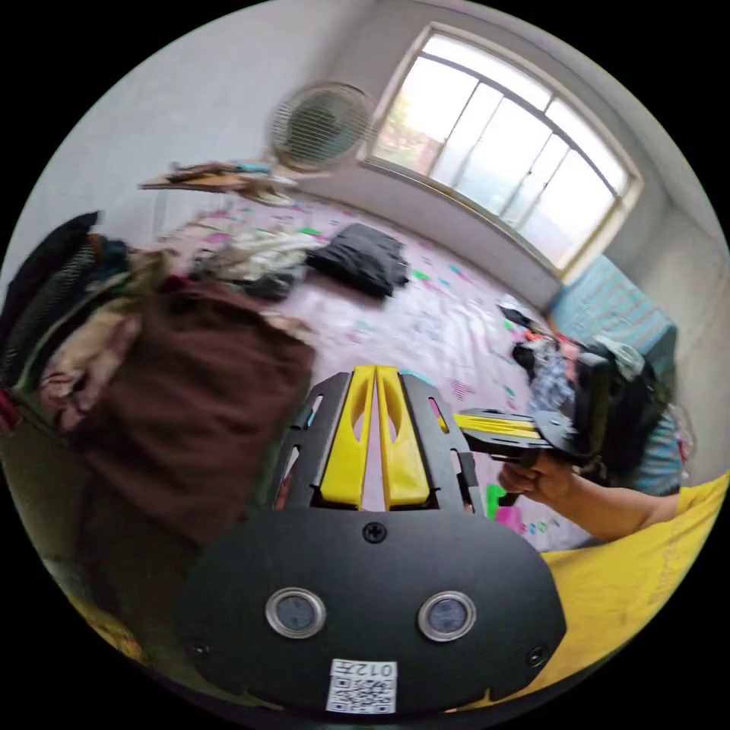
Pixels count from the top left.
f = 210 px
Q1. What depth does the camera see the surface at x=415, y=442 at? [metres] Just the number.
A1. 0.079

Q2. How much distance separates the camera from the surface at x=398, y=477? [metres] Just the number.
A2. 0.067

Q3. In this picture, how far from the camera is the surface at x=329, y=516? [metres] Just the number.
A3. 0.050

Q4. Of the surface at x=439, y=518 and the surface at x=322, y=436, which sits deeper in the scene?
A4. surface at x=322, y=436

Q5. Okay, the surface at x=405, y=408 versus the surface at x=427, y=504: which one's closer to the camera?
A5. surface at x=427, y=504

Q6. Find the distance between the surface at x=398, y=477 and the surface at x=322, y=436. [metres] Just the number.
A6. 0.032

